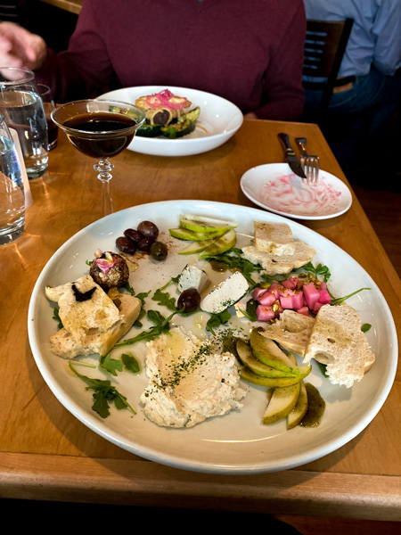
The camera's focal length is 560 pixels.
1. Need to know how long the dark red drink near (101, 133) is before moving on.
2.8 inches
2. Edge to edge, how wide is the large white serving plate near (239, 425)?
11.8 inches
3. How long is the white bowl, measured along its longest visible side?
8.4 inches
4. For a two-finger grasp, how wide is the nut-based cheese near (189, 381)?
3.4 inches
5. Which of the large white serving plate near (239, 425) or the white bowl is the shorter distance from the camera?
The large white serving plate
